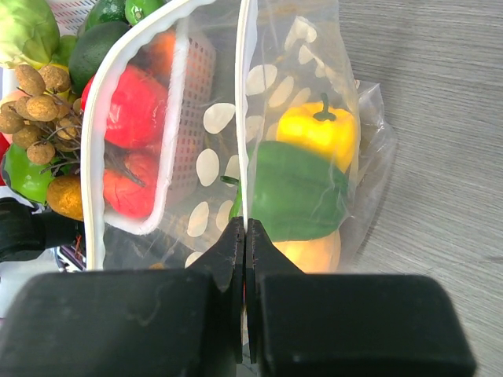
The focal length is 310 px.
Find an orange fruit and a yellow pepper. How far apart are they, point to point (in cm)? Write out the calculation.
Orange fruit: pixel (310, 251), depth ≈ 26.5 cm
Yellow pepper: pixel (319, 133), depth ≈ 25.4 cm
Gap across the image ≈ 10.0 cm
Depth gap = 26.5 − 25.4 = 1.1 cm
Straight-line distance = √(gap across the image² + depth gap²) = √(10.0² + 1.1²) = 10.1 cm
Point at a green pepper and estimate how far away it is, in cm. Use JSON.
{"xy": [291, 188], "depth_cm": 23.3}
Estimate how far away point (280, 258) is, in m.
0.093
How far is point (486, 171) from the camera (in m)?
0.265
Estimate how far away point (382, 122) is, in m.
0.303
